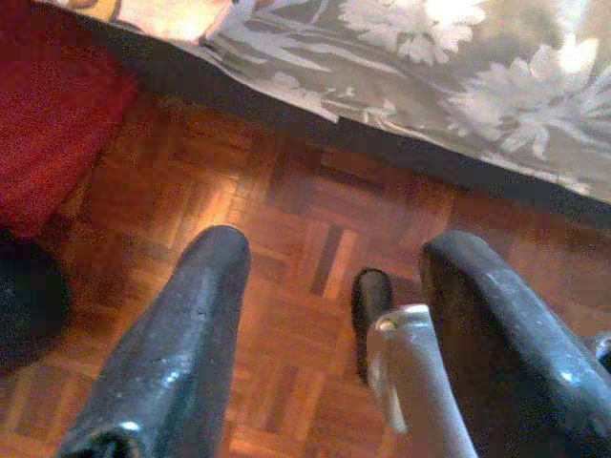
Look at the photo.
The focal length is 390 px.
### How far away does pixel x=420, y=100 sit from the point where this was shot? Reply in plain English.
The depth is 16.0 in.

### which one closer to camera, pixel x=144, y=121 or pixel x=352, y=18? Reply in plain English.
Pixel x=352, y=18 is the nearer one.

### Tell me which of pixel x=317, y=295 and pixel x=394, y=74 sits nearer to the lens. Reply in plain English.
That would be pixel x=394, y=74.

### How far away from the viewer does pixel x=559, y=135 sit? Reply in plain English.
15.7 in.

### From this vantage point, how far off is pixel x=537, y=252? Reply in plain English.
About 26.9 in from the camera.

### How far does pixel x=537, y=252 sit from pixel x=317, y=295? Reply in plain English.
Around 15.9 in.

